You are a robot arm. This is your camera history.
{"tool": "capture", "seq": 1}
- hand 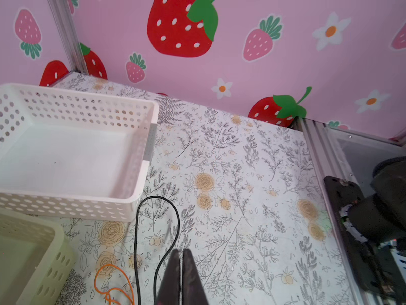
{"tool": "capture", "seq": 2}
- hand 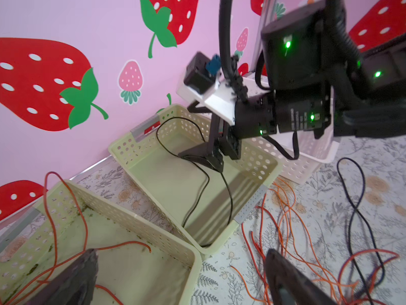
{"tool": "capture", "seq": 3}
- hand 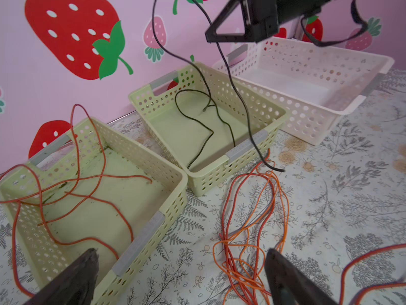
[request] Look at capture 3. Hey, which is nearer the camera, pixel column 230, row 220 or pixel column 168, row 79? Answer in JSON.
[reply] {"value": "pixel column 230, row 220"}
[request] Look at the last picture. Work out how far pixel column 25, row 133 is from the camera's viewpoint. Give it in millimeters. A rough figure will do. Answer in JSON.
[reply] {"value_mm": 392}
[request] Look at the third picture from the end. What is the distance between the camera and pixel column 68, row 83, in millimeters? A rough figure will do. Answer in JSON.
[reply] {"value_mm": 451}
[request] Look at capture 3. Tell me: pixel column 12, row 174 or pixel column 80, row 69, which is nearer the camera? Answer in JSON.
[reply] {"value": "pixel column 12, row 174"}
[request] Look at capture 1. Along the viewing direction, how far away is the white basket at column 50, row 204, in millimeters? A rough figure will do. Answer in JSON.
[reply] {"value_mm": 193}
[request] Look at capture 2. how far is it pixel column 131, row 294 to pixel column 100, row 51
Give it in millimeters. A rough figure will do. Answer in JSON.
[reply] {"value_mm": 432}
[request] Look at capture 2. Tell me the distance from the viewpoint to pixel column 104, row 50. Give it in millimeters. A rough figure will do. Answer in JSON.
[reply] {"value_mm": 347}
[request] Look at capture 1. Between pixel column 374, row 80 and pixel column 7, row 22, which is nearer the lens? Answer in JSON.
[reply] {"value": "pixel column 7, row 22"}
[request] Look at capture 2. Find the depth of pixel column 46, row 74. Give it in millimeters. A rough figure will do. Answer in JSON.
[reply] {"value_mm": 292}
